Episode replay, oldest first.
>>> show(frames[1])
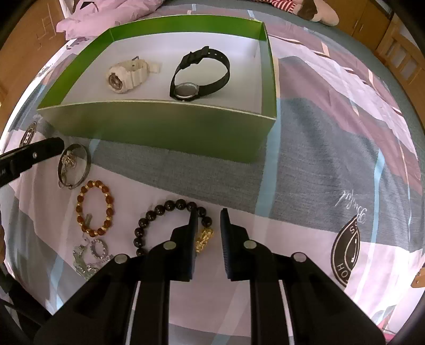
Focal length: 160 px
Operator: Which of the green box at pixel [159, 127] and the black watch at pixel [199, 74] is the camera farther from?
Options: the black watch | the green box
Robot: the black watch
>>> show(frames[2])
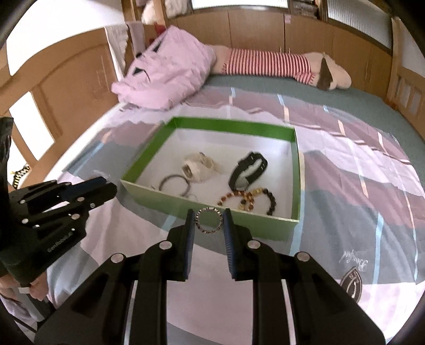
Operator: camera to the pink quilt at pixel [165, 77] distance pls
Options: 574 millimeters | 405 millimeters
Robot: 574 millimeters
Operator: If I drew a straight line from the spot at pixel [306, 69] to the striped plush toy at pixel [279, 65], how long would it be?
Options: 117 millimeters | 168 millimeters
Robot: 168 millimeters
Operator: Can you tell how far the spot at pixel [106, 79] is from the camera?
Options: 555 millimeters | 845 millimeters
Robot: 555 millimeters
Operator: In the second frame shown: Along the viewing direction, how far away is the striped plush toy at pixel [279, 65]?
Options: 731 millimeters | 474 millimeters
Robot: 731 millimeters
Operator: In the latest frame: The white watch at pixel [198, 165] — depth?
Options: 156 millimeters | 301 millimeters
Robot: 301 millimeters
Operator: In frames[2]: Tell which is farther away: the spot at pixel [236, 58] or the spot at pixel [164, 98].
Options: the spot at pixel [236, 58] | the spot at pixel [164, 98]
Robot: the spot at pixel [236, 58]
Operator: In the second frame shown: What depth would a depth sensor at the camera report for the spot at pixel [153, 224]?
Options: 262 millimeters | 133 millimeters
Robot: 262 millimeters
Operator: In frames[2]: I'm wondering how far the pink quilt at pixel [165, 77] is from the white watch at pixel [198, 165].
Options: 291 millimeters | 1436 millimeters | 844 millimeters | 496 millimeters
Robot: 496 millimeters
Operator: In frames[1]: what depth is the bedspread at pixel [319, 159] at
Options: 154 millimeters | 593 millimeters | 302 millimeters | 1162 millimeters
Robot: 154 millimeters
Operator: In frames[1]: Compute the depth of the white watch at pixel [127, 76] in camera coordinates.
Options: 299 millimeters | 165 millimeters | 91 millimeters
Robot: 165 millimeters
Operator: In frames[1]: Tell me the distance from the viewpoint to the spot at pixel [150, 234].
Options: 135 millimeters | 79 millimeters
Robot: 135 millimeters
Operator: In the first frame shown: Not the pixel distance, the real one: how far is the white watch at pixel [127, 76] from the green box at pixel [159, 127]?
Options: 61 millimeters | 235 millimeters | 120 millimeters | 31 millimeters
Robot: 120 millimeters
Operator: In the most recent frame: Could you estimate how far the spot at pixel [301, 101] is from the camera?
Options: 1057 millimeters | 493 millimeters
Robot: 493 millimeters
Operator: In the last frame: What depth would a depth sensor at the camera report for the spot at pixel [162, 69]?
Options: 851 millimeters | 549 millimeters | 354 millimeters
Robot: 549 millimeters
